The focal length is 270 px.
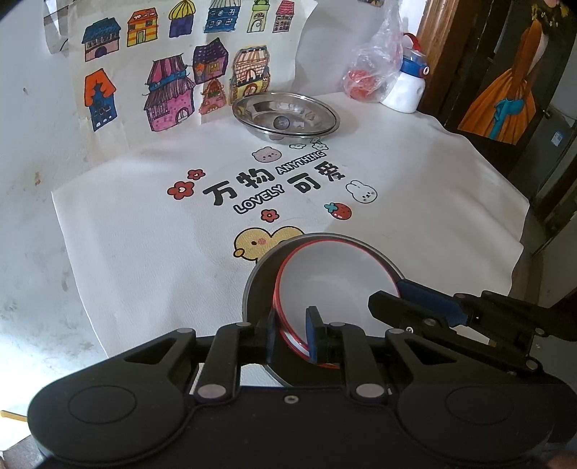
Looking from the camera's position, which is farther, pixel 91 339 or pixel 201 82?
pixel 91 339

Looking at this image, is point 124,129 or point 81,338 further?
point 81,338

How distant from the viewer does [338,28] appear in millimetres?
405

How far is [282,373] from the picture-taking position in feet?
0.47

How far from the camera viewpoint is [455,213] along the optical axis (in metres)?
0.34

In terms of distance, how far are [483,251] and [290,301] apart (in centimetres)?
30.6

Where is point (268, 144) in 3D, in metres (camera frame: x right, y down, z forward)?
(-0.033, -0.146, 0.362)

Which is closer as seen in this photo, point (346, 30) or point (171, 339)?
point (171, 339)

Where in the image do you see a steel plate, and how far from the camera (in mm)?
[258, 285], 169 mm

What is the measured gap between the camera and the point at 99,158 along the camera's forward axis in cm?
28.7

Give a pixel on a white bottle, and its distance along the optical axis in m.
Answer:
(406, 85), 0.477 m

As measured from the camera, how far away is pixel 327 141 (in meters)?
0.39

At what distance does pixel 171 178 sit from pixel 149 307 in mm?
165

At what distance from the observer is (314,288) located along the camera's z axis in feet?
0.57

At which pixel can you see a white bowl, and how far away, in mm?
(335, 274), 185 mm

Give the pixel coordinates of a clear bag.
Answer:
(375,69)

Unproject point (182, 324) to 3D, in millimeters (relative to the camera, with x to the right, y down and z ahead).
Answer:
(-88, 62, 200)

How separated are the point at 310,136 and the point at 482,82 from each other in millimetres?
819

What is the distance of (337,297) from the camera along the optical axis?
0.583 ft

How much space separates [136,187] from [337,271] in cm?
25.0

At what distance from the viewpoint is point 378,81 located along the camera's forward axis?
18.52 inches
